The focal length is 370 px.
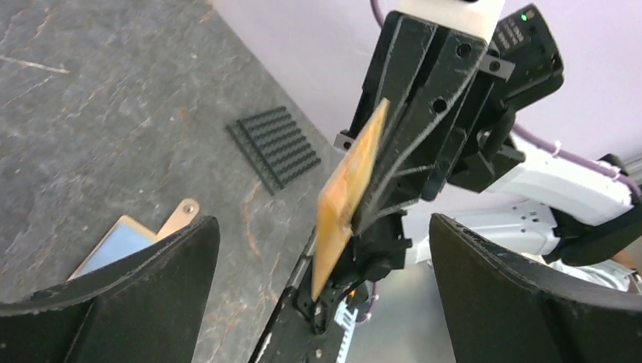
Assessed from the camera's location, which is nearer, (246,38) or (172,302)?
(172,302)

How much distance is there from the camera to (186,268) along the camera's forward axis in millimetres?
115

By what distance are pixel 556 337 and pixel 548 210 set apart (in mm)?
472

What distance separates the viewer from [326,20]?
66.7 centimetres

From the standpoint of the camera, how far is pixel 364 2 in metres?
0.631

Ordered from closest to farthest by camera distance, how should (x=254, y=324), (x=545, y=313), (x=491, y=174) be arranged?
(x=545, y=313), (x=491, y=174), (x=254, y=324)

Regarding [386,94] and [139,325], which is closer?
[139,325]

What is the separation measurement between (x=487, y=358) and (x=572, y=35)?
0.643 metres

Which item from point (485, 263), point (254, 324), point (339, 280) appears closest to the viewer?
point (485, 263)

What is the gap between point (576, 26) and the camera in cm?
55.2

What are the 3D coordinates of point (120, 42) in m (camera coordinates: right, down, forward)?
(-0.266, -0.184, 0.487)

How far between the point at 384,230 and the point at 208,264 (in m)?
0.373

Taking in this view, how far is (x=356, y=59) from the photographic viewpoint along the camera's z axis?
68.8 cm

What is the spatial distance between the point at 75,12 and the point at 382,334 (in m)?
0.635

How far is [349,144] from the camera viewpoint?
0.256 metres

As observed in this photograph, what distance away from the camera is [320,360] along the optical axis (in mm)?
485

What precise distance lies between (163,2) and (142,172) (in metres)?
0.325

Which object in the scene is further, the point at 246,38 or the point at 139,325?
the point at 246,38

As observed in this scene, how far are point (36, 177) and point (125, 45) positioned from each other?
23.1 cm

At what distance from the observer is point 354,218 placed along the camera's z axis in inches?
6.93

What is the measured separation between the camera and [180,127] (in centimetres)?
49.7

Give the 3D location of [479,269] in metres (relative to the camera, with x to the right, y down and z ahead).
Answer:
(0.043, 0.024, 0.099)

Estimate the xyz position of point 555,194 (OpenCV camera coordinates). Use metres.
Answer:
(0.251, 0.014, 0.386)
